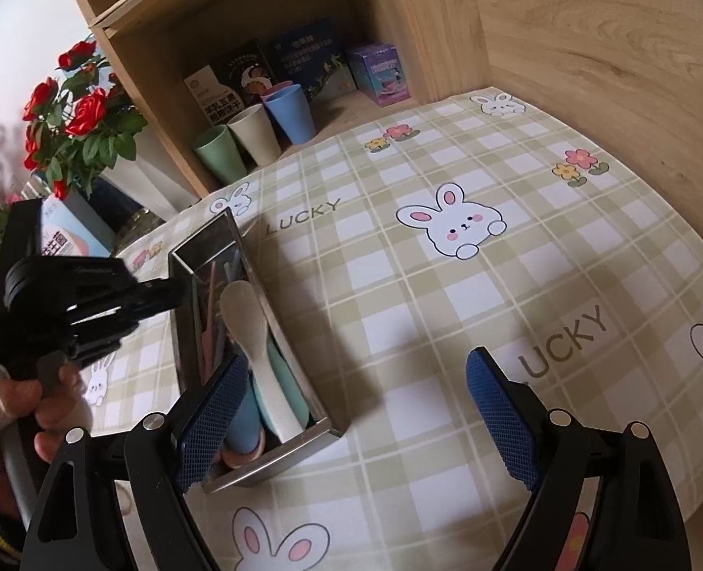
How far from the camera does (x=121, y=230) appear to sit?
2.143 ft

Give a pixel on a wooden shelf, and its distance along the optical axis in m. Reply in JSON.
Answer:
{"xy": [167, 41], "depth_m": 0.434}

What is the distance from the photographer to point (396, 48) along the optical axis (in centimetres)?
44.0

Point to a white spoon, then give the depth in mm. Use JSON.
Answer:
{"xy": [253, 330], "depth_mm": 230}

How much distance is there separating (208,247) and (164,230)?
0.688 feet

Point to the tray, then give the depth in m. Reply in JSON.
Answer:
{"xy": [278, 456], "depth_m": 0.148}

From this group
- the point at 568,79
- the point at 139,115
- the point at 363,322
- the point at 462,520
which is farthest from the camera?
the point at 139,115

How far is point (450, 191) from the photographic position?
28.9cm

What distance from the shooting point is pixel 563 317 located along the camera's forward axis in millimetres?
177

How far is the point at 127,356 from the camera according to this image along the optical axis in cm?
30.7

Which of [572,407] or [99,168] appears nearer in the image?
[572,407]

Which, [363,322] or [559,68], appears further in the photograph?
[559,68]

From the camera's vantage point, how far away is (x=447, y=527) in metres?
0.13

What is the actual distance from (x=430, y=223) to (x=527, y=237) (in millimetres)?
88

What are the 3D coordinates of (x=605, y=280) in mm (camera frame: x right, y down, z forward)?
(190, -2, 176)

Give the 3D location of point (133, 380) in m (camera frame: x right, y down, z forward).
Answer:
(-0.246, 0.109, 0.279)

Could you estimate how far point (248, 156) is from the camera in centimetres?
53.1

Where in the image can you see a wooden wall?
(612, 67)

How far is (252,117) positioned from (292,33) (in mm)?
280

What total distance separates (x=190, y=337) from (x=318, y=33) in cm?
67.1

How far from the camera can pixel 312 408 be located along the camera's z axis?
6.47 inches
